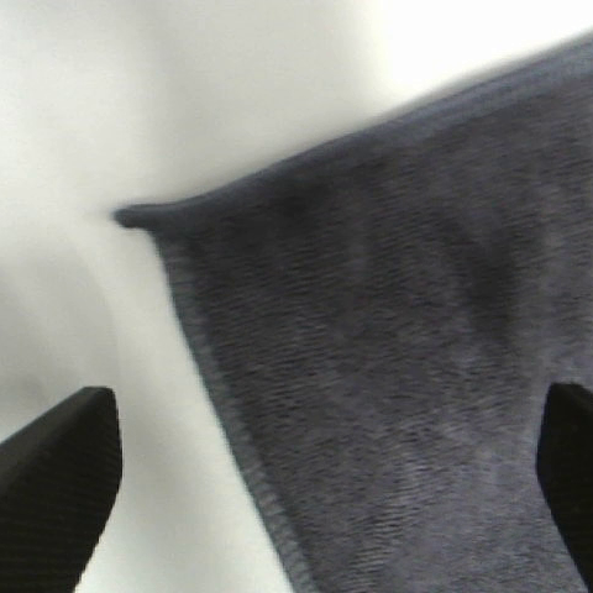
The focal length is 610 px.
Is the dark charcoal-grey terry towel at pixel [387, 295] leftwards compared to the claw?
no
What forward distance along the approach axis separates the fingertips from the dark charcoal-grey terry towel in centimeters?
around 2.9 cm
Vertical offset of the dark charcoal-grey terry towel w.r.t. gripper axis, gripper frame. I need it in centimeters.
1.6 cm up
